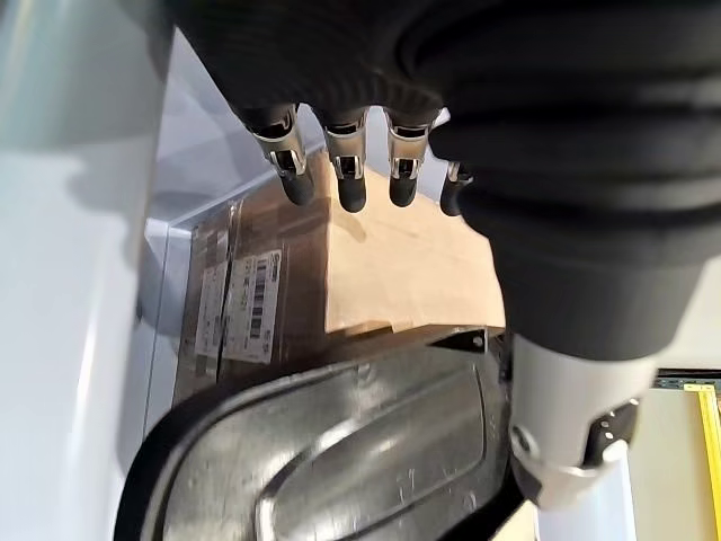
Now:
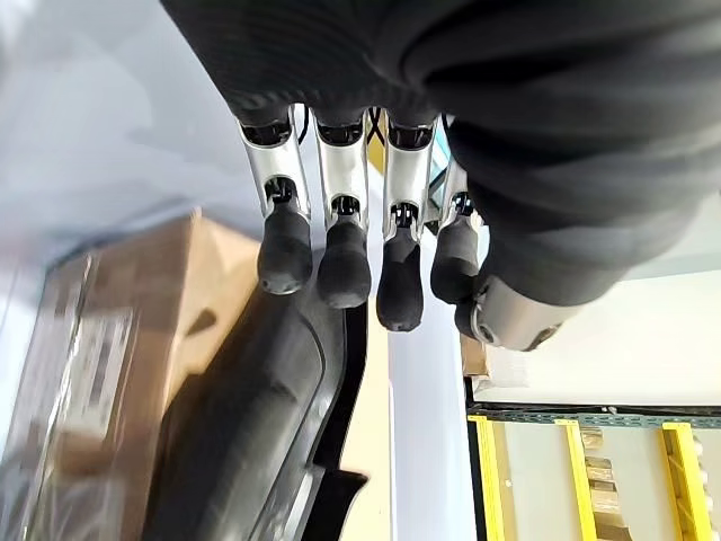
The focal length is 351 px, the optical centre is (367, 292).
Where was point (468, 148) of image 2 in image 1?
on the gripper
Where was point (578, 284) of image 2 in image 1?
on the gripper
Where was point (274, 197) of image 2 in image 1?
moved
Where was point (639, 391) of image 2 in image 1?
out of view
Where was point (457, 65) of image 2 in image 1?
on the gripper
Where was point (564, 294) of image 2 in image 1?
on the gripper
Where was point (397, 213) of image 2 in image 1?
moved
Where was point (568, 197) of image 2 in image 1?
on the gripper
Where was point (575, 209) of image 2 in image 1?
on the gripper
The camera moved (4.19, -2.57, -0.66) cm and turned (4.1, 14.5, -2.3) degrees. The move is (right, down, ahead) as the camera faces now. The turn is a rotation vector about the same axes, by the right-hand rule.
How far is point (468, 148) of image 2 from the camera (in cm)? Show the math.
Same point in image 1: it moves with the camera, so can't triangulate
Depth ≈ 5.8 cm
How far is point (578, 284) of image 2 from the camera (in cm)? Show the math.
Same point in image 1: it moves with the camera, so can't triangulate
Depth ≈ 6.5 cm
